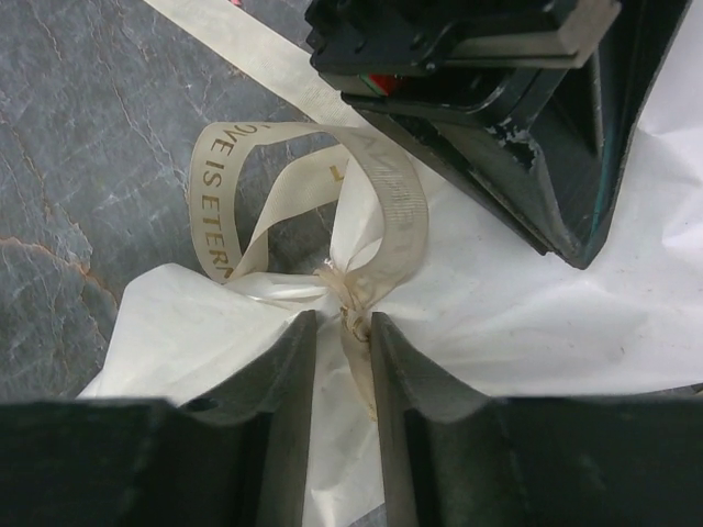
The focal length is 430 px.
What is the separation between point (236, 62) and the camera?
21.6 centimetres

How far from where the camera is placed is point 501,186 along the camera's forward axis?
0.327 ft

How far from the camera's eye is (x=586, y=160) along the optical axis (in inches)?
4.20

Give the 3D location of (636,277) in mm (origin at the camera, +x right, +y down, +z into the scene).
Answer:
(96, 4, 142)

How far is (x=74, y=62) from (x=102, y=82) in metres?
0.022

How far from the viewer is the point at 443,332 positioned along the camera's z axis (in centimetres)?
15.6

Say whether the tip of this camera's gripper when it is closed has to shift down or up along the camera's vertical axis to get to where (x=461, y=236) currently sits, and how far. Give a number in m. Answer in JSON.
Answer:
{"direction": "up", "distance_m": 0.031}

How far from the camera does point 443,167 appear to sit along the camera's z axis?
4.59 inches

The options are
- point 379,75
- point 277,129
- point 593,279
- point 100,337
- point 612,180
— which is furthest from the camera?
point 100,337

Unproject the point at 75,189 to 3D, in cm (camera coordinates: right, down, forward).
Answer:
(-14.4, -3.9, 22.2)

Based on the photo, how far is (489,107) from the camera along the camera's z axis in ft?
0.222

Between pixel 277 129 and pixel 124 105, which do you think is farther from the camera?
pixel 124 105

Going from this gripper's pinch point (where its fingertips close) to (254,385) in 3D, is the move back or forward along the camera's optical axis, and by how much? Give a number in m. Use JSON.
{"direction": "back", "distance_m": 0.063}

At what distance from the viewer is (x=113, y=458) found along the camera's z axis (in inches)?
1.23

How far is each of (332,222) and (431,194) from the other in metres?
0.055

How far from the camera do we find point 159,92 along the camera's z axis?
22.1cm

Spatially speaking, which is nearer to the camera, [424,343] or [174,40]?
[424,343]

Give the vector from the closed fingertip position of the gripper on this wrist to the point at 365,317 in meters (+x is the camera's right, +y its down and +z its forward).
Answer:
(0.007, -0.002, 0.005)

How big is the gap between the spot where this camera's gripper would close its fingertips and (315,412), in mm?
33

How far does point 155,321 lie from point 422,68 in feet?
0.432

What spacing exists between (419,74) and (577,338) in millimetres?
117

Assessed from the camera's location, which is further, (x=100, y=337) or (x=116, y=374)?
(x=100, y=337)

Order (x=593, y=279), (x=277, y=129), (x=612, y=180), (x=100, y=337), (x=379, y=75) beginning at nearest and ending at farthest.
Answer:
1. (x=379, y=75)
2. (x=612, y=180)
3. (x=593, y=279)
4. (x=277, y=129)
5. (x=100, y=337)

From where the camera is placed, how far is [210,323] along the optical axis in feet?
0.506

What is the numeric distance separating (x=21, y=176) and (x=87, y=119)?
0.048 metres

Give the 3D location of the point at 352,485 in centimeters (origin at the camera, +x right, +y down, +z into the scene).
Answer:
(0.1, 8.0, 15.4)

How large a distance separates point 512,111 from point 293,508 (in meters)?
0.086
